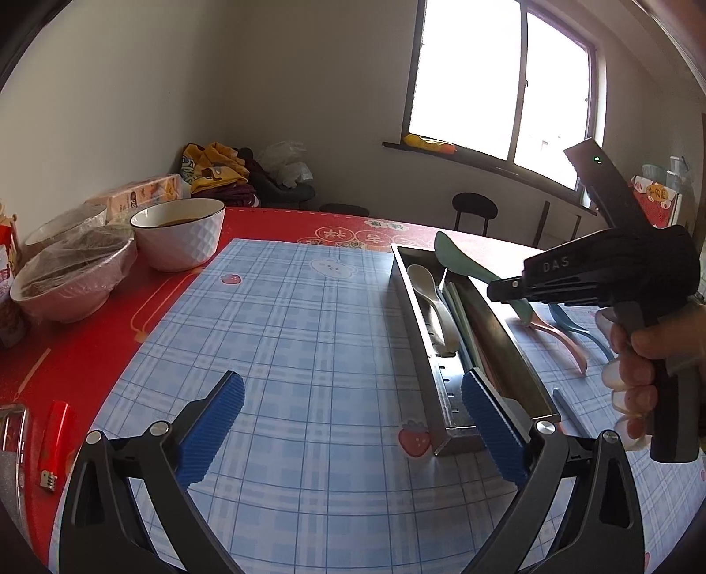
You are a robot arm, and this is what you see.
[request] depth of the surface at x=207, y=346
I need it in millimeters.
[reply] 215 mm
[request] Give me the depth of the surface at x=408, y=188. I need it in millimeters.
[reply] 1247 mm
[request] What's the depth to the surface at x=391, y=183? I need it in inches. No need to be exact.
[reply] 49 in
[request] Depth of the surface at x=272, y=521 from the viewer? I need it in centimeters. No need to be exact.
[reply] 11 cm
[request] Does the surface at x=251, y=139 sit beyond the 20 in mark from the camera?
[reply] yes
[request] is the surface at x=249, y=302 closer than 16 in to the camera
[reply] yes
